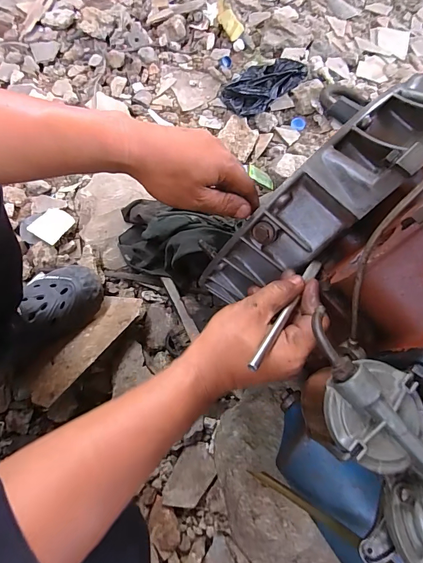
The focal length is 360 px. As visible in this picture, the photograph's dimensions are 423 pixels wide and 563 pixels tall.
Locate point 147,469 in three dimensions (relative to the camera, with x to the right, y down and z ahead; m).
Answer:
(-0.048, 0.130, 0.275)

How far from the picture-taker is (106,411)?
0.933 feet

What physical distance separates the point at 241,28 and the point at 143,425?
1.01 metres

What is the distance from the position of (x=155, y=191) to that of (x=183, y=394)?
0.16 metres

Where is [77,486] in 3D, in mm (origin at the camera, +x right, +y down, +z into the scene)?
(-90, 131, 252)

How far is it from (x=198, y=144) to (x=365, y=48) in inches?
37.46

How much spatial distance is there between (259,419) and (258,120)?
667mm

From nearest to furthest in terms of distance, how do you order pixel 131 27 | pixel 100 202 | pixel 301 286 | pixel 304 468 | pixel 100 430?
pixel 100 430 < pixel 301 286 < pixel 304 468 < pixel 100 202 < pixel 131 27

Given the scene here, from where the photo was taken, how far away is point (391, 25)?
0.96m

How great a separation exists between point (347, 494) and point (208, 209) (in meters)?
0.27

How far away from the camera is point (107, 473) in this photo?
0.26m

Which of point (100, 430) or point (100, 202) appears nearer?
point (100, 430)

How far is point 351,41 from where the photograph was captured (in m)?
0.93

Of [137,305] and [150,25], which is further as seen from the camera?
[150,25]

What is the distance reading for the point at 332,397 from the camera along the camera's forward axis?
8.45 inches

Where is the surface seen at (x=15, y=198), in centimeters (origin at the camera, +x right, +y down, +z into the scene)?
(-41.9, -18.3, 71.8)

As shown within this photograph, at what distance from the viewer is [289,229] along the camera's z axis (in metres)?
0.35

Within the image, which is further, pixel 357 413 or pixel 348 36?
pixel 348 36

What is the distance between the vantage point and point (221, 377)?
286mm

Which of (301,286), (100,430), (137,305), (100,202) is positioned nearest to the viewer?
(100,430)

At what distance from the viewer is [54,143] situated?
240 millimetres

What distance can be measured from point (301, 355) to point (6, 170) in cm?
25.9

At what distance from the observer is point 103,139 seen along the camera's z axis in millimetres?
249
